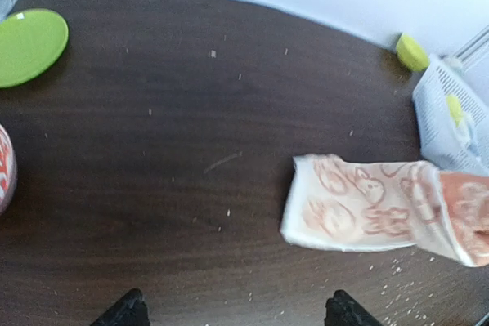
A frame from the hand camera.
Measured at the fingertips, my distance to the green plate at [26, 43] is 41.7 centimeters.
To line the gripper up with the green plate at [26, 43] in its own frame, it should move 29.7 centimeters to the left and 12.4 centimeters up.
